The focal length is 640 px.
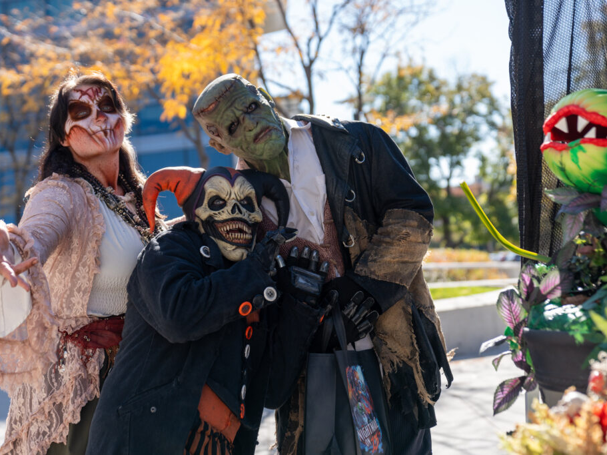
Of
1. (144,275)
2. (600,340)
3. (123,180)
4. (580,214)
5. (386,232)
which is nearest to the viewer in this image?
(600,340)

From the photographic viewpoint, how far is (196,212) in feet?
6.71

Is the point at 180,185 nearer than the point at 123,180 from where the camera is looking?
Yes

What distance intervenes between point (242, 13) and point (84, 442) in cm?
644

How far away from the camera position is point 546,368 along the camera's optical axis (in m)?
1.30

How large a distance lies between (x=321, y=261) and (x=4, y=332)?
3.55 ft

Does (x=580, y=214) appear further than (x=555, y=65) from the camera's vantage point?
No

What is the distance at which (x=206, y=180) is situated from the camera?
207 centimetres

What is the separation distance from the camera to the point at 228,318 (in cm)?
183

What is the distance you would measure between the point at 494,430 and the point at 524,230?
294 cm

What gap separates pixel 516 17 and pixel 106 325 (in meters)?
1.85

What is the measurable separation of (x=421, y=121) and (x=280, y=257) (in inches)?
309

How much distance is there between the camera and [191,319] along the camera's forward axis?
1.78 metres

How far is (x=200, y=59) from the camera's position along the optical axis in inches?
314

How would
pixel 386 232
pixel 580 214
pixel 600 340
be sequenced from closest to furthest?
pixel 600 340
pixel 580 214
pixel 386 232

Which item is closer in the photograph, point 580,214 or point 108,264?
point 580,214

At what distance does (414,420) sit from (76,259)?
4.64ft

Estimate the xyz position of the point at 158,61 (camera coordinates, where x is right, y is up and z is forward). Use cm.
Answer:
(-217, 248, 949)

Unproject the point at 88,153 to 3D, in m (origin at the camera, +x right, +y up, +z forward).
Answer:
(-0.92, 0.32, 2.72)

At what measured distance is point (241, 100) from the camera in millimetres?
2145

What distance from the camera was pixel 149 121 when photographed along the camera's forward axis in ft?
80.0

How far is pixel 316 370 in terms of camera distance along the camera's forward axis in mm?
2078

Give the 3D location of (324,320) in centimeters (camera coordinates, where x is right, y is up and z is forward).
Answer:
(7, -31, 214)
